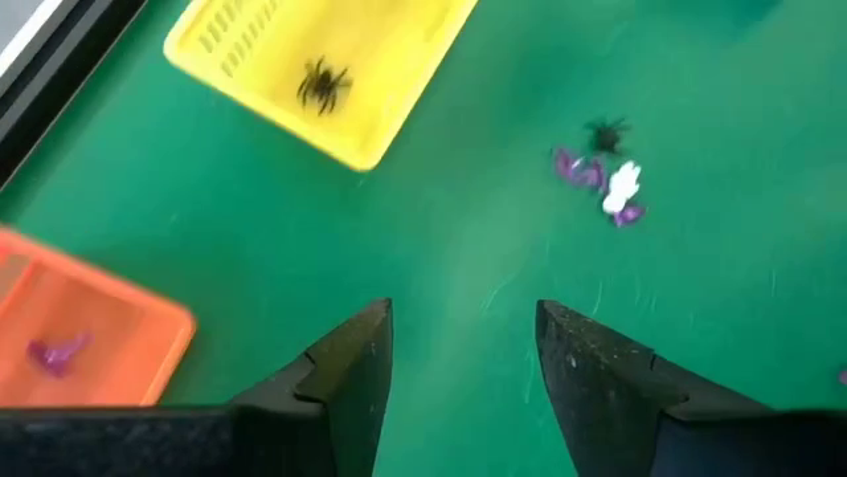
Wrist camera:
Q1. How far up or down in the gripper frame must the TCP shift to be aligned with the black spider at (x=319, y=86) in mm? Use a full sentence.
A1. Measured in the wrist cam image, the black spider at (x=319, y=86)'s vertical distance from the end effector's aim line is 56 mm up.

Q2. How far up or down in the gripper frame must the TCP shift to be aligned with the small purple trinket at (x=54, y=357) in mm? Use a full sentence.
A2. Measured in the wrist cam image, the small purple trinket at (x=54, y=357)'s vertical distance from the end effector's aim line is 80 mm down.

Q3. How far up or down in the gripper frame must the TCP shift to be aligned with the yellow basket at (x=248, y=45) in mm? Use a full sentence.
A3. Measured in the wrist cam image, the yellow basket's vertical distance from the end effector's aim line is 78 mm up.

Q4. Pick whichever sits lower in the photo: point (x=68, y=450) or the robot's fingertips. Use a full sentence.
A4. Point (x=68, y=450) is lower in the photo.

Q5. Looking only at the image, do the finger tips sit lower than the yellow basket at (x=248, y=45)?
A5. Yes.

